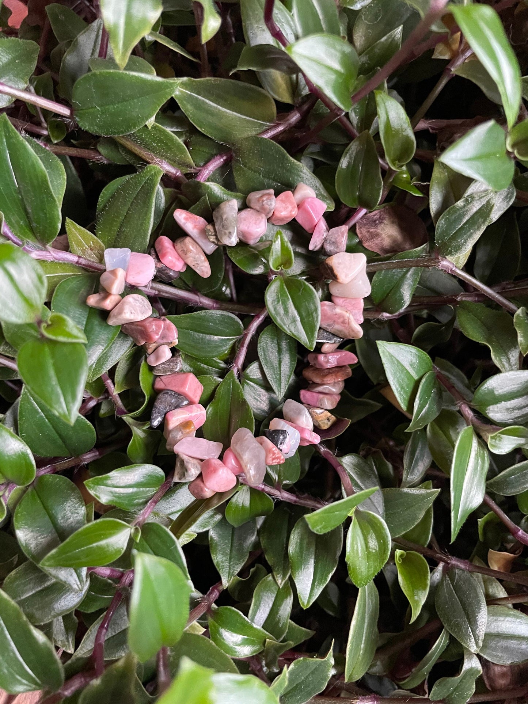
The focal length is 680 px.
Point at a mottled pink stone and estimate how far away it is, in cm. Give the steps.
Pixel: (249, 455)
Opposite edges: (239, 428), (259, 483)
Apparent size = √((259 - 239)² + (483 - 428)²) = 59 px
Real size ≈ 1.5 cm
Distance = focal length · real size / apparent size = 680 · 1.5 / 59 = 17.3 cm
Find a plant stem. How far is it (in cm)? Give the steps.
Pixel: (105, 623)
Opposite edges: (95, 675), (129, 569)
Apparent size = √((129 - 95)² + (675 - 569)²) = 111 px
Real size ≈ 2.8 cm
Distance = focal length · real size / apparent size = 680 · 2.8 / 111 = 17.2 cm
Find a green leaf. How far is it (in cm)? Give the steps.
Pixel: (492, 52)
Opposite edges: (471, 6), (516, 118)
Apparent size = √((516 - 471)² + (118 - 6)²) = 121 px
Real size ≈ 2.5 cm
Distance = focal length · real size / apparent size = 680 · 2.5 / 121 = 14.0 cm
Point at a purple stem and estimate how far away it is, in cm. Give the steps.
Pixel: (247, 341)
Opposite edges: (234, 374), (264, 308)
Apparent size = √((264 - 234)² + (374 - 308)²) = 72 px
Real size ≈ 2.0 cm
Distance = focal length · real size / apparent size = 680 · 2.0 / 72 = 18.9 cm
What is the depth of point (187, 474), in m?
0.17
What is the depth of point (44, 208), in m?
0.16
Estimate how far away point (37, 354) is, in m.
0.14
